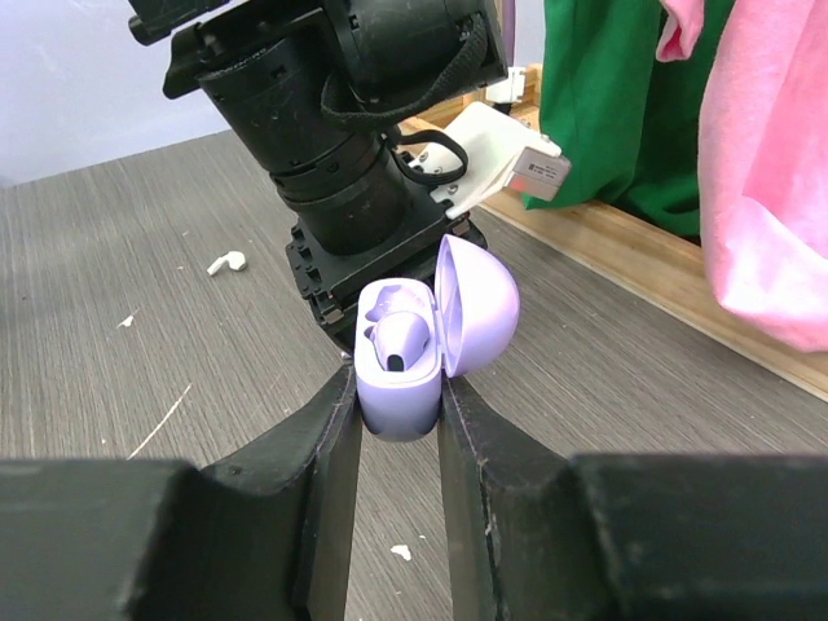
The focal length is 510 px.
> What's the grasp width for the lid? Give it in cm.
2.0 cm
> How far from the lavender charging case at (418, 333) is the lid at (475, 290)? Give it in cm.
1.6 cm
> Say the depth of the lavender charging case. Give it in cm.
11.7 cm
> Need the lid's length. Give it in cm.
3.0 cm
